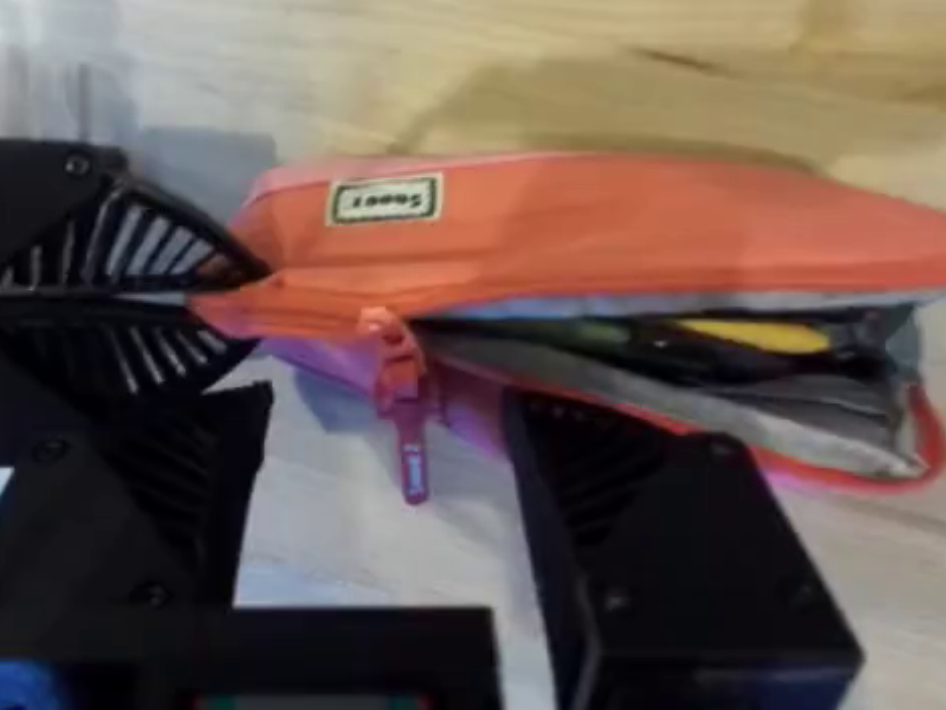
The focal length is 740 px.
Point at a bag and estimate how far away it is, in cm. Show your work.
Location: (424, 249)
Opposite edges: (229, 334), (911, 316)
Size in pixels = √((911 − 229)² + (334 − 316)²) = 682 px
True size ≈ 20.3 cm
Distance = focal length × true size ÷ size in pixels = 740 × 20.3 ÷ 682 = 22.0 cm
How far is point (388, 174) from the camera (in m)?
0.240
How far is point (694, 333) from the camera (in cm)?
22.9
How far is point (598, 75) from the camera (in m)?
0.254
